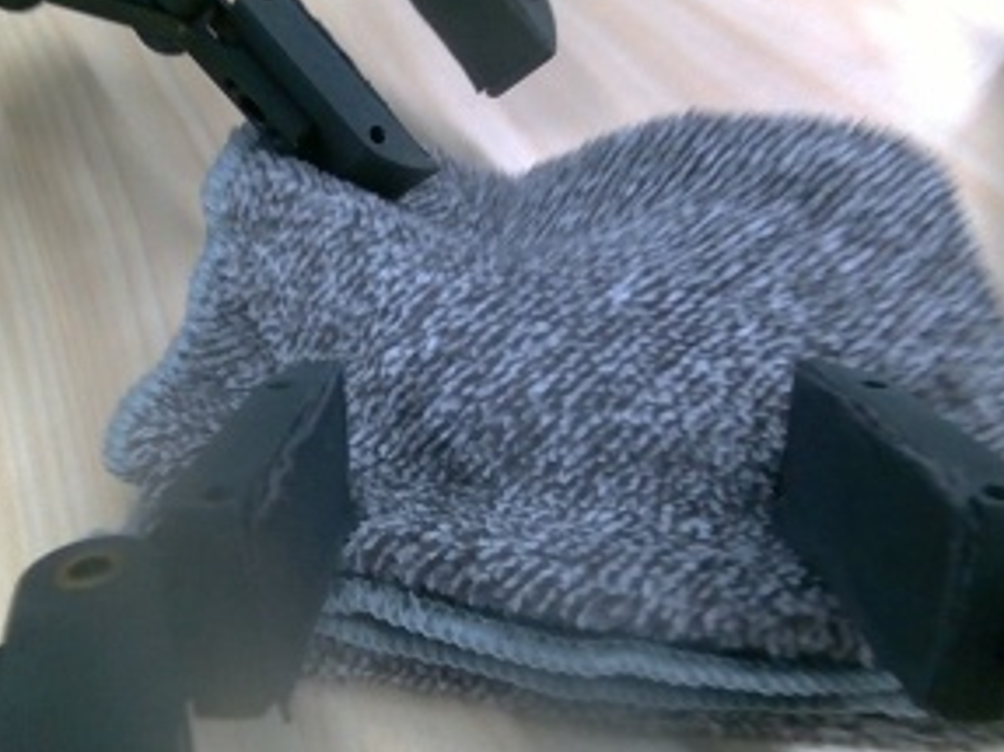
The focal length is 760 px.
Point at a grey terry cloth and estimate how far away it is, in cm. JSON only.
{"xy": [568, 313], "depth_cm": 10.1}
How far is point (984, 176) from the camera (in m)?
0.165
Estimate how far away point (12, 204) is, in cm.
18.5
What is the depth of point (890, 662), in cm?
7.5
